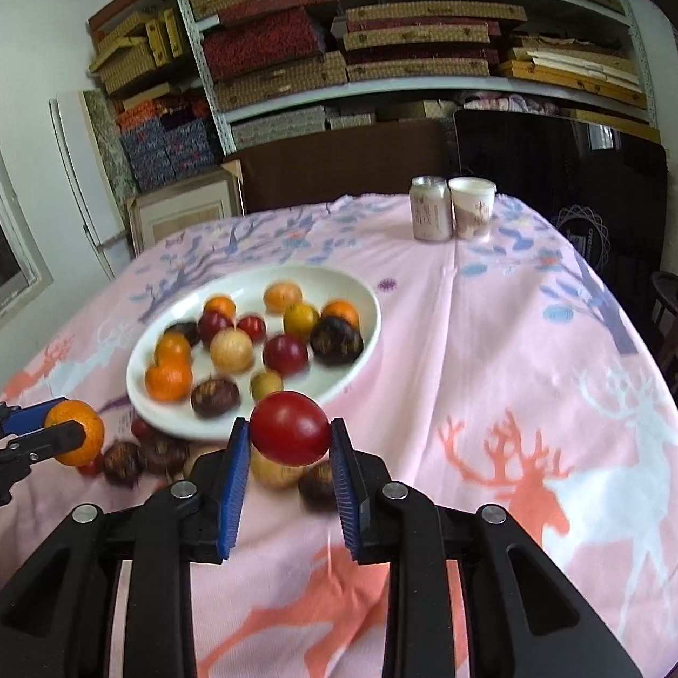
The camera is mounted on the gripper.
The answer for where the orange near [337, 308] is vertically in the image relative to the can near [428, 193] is down.
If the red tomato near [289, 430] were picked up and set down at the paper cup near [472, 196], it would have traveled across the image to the right.
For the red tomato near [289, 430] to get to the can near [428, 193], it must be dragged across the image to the right.
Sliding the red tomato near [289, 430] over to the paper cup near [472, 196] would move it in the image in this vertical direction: up.
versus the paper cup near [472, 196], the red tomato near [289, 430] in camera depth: closer
